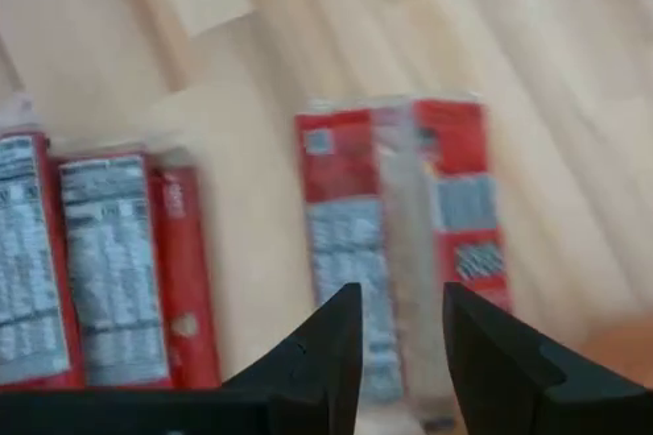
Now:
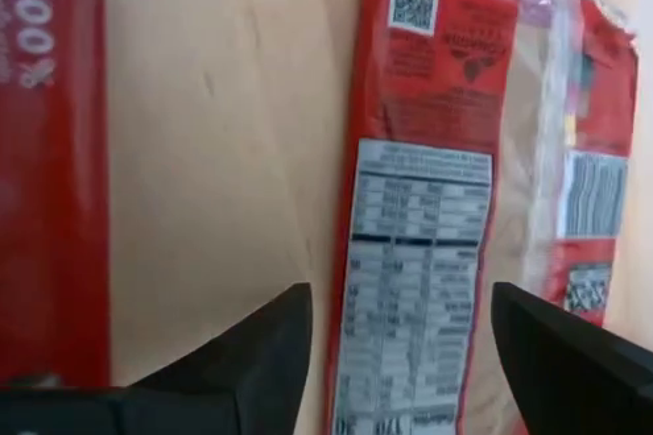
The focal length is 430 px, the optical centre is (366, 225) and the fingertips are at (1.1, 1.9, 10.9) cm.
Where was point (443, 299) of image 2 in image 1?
[369, 278]
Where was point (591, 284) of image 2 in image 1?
[481, 257]
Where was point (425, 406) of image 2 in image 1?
[374, 340]
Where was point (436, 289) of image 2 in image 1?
[363, 273]
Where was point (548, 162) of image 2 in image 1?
[415, 194]
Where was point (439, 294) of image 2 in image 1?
[366, 276]
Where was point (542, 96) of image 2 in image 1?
[402, 160]
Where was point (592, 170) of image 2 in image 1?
[456, 188]
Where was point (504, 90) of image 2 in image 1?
[375, 164]
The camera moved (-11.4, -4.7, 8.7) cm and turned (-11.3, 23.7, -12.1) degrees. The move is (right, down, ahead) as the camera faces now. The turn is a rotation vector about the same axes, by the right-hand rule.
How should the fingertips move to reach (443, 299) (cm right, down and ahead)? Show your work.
Same point in image 1: (369, 278)
Lens distortion: small
With the camera's turn undone = (369, 278) rotated by (11.3, -23.7, 12.1) degrees = (179, 172)
Shift in x = 179 − 443 = -264 px
Pixels from centre = 179 − 366 = -187 px
Depth = (focal length × move right − pixels from centre × move ahead) / shift = (430 × (-11.4) − (-187) × 8.7) / (-264) = (-4902 − (-1626.9)) / (-264) = -3275.1 / (-264) = 12.4 cm
Right of the camera = (x − centre x) × depth / focal length = (443 − 366) × 12.4 / 430 = 2.2 cm
Down from the camera = (y − centre y) × depth / focal length = (299 − 225) × 12.4 / 430 = 2.1 cm
Offset = (right, down, depth) − fingertips = (2.2, 2.1, 12.4) − (1.1, 1.9, 10.9) = (1.1, 0.2, 1.5) cm
Between the fingers? maybe
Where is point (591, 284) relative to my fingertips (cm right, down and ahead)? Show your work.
Same point in image 1: (481, 257)
Lens distortion: small
With the camera's turn undone = (481, 257) rotated by (11.3, -23.7, 12.1) degrees = (301, 176)
Shift in x = 301 − 591 = -290 px
Pixels from centre = 301 − 366 = -65 px
Depth = (focal length × move right − pixels from centre × move ahead) / shift = (430 × (-11.4) − (-65) × 8.7) / (-290) = (-4902 − (-565.5)) / (-290) = -4336.5 / (-290) = 15.0 cm
Right of the camera = (x − centre x) × depth / focal length = (591 − 366) × 15.0 / 430 = 7.8 cm
Down from the camera = (y − centre y) × depth / focal length = (284 − 225) × 15.0 / 430 = 2.1 cm
Offset = (right, down, depth) − fingertips = (7.8, 2.1, 15.0) − (1.1, 1.9, 10.9) = (6.7, 0.2, 4.1) cm
Between the fingers? no
